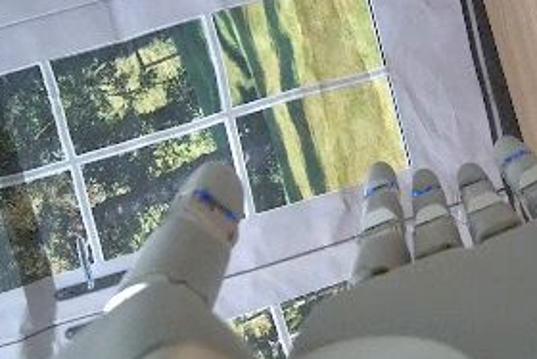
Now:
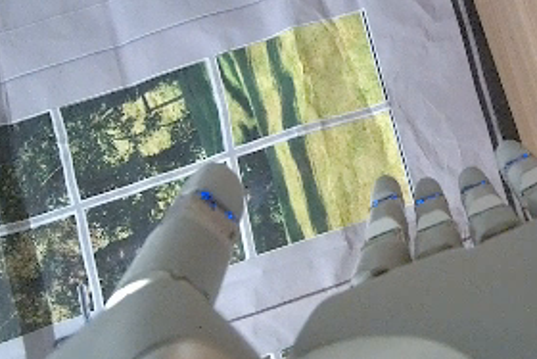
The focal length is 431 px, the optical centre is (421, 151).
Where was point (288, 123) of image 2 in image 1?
[287, 86]
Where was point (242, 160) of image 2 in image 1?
[240, 120]
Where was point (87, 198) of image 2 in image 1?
[82, 154]
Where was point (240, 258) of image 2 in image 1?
[239, 216]
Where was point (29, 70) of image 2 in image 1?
[15, 19]
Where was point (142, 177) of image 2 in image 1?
[138, 134]
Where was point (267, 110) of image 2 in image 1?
[265, 71]
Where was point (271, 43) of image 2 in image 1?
[268, 2]
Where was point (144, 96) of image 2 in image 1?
[138, 53]
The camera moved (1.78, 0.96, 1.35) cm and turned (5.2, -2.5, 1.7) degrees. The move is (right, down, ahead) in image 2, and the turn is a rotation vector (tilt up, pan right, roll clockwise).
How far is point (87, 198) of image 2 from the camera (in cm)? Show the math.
Same point in image 1: (82, 154)
Lens distortion: small
Without the rotation = (82, 154) rotated by (-5.2, 2.5, -1.7) degrees = (110, 202)
Disparity in x = 110 - 87 = 23 px
Pixels from centre = 110 - 421 = -311 px
Depth = (focal length * move right - pixels from centre * move ahead) / disparity = (431 * 1.78 - (-311) * 1.35) / 23 = (767.18 - (-419.85)) / 23 = 1187.03 / 23 = 51.6 cm
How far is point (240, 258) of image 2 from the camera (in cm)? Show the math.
Same point in image 1: (239, 216)
Lens distortion: small, but non-square pixels can throw off triangulation
Depth: about 49.0 cm
